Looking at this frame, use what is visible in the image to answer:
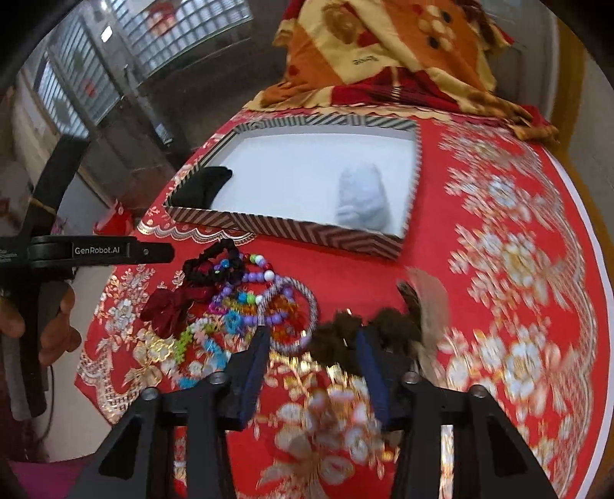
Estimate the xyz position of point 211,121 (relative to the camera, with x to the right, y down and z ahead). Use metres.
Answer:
(-0.445, -0.685, 0.845)

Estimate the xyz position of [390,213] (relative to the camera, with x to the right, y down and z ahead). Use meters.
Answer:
(0.086, -0.062, 0.233)

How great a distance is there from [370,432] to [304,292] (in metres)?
0.13

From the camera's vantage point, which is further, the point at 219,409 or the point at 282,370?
the point at 282,370

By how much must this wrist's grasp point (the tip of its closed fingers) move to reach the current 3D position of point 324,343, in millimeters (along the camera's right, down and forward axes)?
(10, 16, 39)

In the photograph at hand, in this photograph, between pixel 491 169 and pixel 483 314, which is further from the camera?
pixel 491 169

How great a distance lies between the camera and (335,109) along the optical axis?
1.297 ft

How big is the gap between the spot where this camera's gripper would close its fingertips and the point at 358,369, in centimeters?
5.4

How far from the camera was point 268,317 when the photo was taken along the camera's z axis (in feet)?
0.66

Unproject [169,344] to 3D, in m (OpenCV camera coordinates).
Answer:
(-0.153, 0.079, 0.218)

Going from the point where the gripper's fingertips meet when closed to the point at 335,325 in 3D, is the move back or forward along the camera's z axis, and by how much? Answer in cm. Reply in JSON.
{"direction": "forward", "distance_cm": 4.6}

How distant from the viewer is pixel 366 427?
145 mm

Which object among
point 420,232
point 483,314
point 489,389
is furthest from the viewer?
point 420,232

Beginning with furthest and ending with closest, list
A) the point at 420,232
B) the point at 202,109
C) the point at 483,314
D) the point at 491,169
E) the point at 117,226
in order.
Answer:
1. the point at 117,226
2. the point at 202,109
3. the point at 491,169
4. the point at 420,232
5. the point at 483,314

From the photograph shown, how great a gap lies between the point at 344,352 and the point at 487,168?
1.052ft

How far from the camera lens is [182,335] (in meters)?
0.21

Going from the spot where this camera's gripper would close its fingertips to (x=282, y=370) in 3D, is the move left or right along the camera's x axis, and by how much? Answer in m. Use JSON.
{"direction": "left", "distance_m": 0.023}

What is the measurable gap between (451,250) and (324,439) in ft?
0.66

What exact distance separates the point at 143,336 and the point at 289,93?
58.4 cm

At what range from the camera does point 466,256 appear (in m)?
0.19

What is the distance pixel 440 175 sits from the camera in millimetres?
253

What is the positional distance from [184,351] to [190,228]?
18.0cm

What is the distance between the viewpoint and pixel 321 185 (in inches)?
10.93

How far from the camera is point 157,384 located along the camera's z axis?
0.20 m

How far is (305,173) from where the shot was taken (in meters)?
0.30

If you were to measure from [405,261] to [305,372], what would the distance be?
132 mm

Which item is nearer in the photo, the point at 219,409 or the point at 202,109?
the point at 219,409
